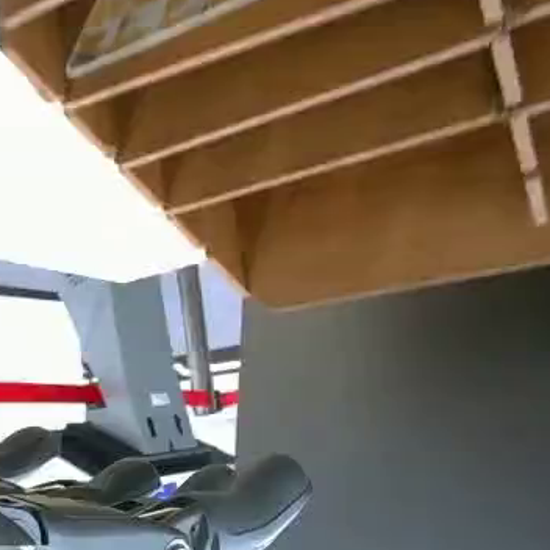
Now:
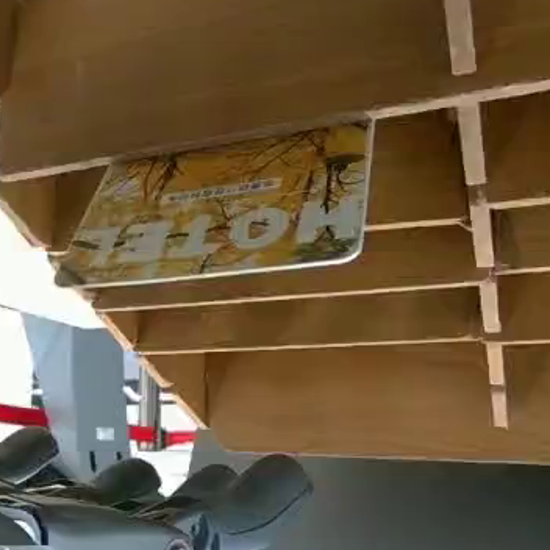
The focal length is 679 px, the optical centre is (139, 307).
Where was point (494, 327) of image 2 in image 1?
[515, 95]
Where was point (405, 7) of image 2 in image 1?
out of view
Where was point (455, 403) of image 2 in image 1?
[490, 208]
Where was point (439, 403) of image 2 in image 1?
[476, 218]
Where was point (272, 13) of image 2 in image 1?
out of view
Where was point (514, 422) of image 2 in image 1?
out of view
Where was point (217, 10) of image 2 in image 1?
out of view
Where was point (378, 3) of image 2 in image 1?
out of view
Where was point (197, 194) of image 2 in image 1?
out of view
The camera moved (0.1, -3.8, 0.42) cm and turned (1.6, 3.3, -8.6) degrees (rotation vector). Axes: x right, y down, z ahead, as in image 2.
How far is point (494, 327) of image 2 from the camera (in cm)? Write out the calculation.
In image 1: (515, 95)
Lens distortion: small
Corrected for the turn = (515, 95) rotated by (-1.6, -3.3, 8.6) degrees = (488, 175)
Shift in y = 175 - 327 = -152 px
Pixels from centre = 175 - 307 = -132 px
Depth = (focal length * move down - pixels from centre * move ahead) / shift = (679 * (-3.8) - (-132) * 0.42) / (-152) = (-2580.2 - (-55.44)) / (-152) = -2524.76 / (-152) = 16.6 cm
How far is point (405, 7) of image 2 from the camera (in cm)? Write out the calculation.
In image 1: out of view, so can't triangulate
Depth ≈ 12.0 cm
